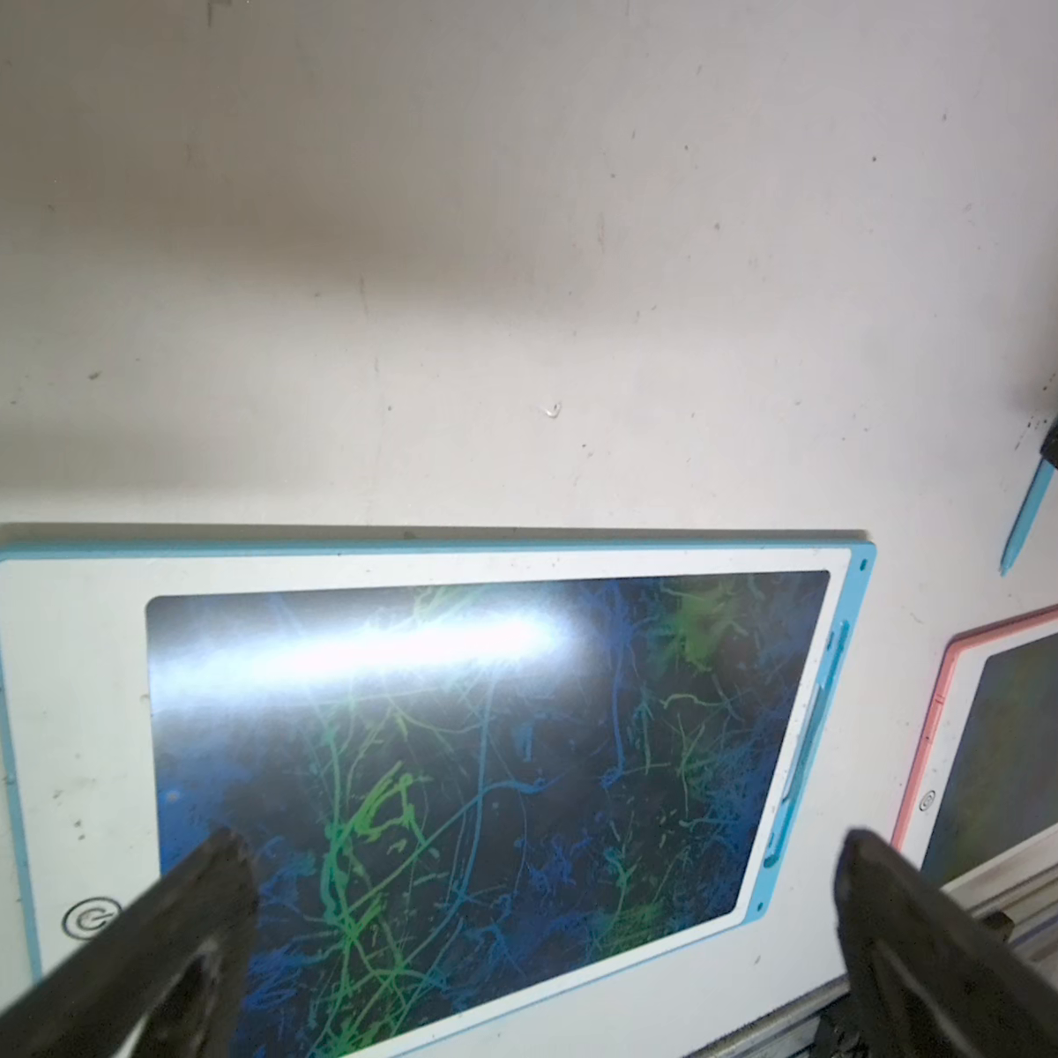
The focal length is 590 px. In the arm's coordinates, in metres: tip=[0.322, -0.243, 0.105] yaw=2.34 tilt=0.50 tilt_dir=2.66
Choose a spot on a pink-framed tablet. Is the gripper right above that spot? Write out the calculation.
Pink-framed tablet: at (1056, 689)
Going straight down, the gripper lands at: (402, 621)
Error right in the image ~ 0.402 m
Error up in the image ~ -0.130 m
Image right, in the arm's axes = (cos(yaw), sin(yaw)) = (cos(2.34), sin(2.34)) = (-0.696, 0.718)
Image up, in the arm's axes = (-sin(yaw), cos(yaw)) = (-0.718, -0.696)
Move = error right * image right + error up * image up = 0.402 * (-0.696, 0.718) + (-0.130) * (-0.718, -0.696) = (-0.186, 0.379) m
New position = tip + move = (0.322, -0.243) + (-0.186, 0.379) = (0.136, 0.136) m
Length of the move = sqrt((-0.186)**2 + 0.379**2) = 0.422 m
Lined up (within 0.02 m)? 0.422 >= 0.02, so no
